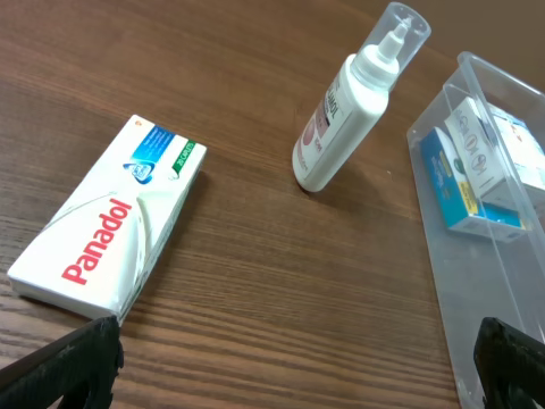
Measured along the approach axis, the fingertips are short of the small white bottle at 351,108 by 6.5 inches.
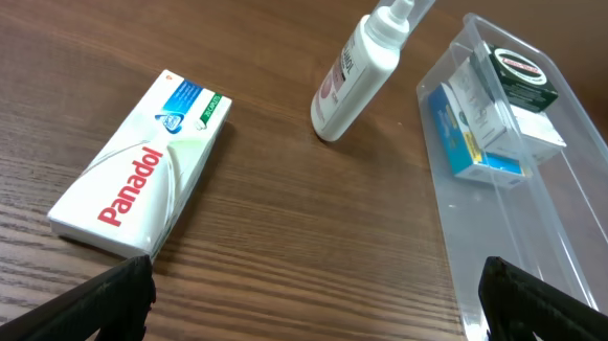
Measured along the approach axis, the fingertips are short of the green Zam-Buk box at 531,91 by 9.4 inches.
